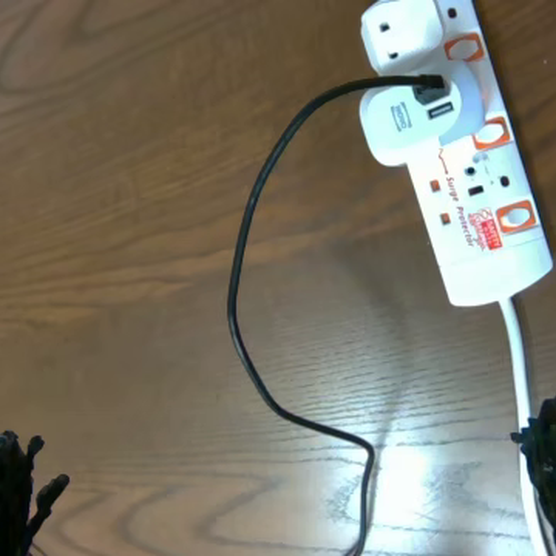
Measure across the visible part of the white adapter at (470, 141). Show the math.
Physical size ~ 7.6 cm
Edges: (397, 164), (512, 128)
Size in the image = sqrt((512 - 397)**2 + (164 - 128)**2) = 121 px
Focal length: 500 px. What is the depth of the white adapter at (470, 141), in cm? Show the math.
Depth = focal length * physical size / size in the image = 500 * 7.6 / 121 = 31.4 cm
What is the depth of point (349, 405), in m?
0.392
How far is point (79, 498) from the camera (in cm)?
52.5
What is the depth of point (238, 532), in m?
0.452
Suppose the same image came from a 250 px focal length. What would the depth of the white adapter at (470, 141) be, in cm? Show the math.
Depth = focal length * physical size / size in the image = 250 * 7.6 / 121 = 15.7 cm
